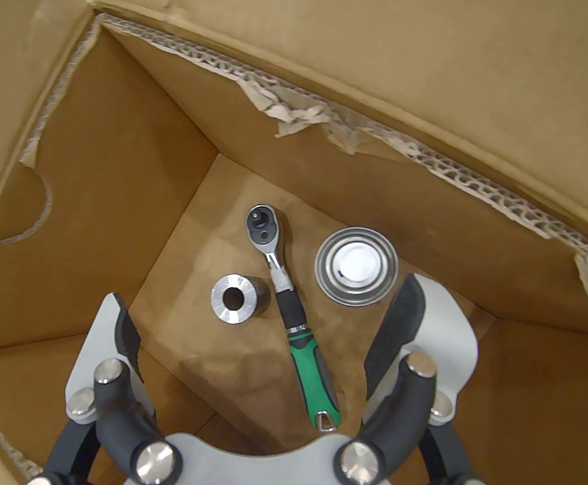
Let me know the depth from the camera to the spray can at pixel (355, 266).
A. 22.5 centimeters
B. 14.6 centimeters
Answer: B.
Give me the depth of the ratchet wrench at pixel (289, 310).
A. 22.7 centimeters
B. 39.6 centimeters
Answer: A.
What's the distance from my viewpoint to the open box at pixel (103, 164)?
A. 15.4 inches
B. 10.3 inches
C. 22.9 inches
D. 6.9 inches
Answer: D.
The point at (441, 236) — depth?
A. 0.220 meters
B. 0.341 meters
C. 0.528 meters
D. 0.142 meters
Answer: D.
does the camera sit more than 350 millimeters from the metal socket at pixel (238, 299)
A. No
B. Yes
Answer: A.
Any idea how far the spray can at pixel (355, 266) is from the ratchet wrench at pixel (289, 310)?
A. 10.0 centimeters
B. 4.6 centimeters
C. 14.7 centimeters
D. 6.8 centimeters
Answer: A.
